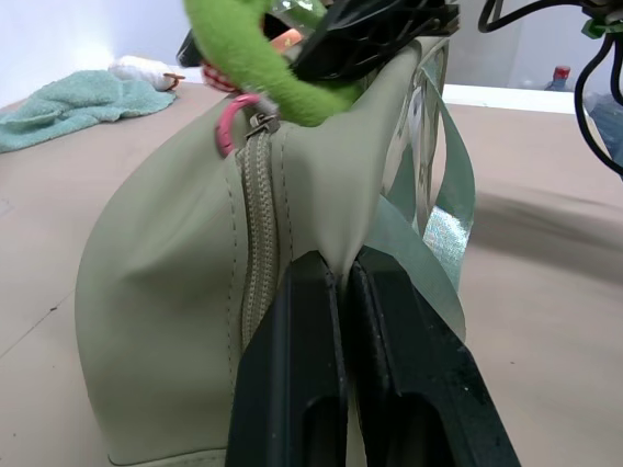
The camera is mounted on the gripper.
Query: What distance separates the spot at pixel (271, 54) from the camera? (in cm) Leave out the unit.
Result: 13.9
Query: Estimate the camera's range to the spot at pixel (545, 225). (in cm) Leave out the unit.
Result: 35.1
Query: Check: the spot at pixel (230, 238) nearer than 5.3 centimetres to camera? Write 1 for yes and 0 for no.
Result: 0
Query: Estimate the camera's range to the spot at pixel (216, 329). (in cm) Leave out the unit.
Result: 10.4
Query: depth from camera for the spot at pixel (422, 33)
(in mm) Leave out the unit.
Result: 186
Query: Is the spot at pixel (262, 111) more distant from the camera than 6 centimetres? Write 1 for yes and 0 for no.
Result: 1
